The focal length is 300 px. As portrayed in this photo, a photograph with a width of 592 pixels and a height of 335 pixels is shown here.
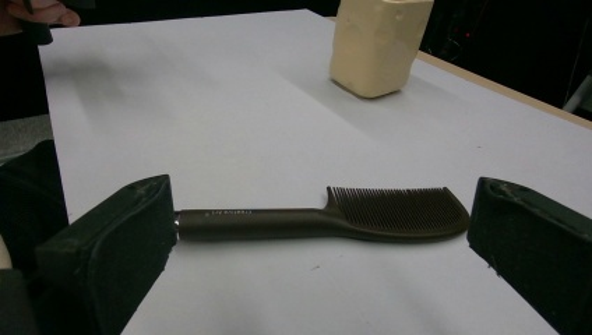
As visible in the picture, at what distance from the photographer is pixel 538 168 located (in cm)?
28.8

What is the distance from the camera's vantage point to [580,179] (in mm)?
281

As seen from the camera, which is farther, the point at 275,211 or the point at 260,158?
the point at 260,158

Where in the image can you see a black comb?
(328, 217)

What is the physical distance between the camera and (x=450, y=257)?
0.204 m

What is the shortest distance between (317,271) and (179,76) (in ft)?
1.004

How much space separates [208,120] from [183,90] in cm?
7.5

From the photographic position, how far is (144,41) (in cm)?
46.1

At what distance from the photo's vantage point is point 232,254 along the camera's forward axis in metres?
0.193

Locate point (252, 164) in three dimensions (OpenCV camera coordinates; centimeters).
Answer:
(-3.7, -0.3, 26.1)

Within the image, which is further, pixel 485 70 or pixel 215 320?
pixel 485 70

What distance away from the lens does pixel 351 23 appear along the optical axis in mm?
331

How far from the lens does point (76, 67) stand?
1.234ft

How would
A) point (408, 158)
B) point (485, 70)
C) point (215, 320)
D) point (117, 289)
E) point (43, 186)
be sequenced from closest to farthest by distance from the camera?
point (117, 289), point (215, 320), point (408, 158), point (43, 186), point (485, 70)

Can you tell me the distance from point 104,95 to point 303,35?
1.131ft

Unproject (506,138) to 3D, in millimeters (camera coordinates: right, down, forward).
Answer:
(227, -30, 324)

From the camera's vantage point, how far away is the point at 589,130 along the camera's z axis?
1.159 ft

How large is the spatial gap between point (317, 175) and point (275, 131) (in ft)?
0.234

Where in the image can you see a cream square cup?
(379, 43)
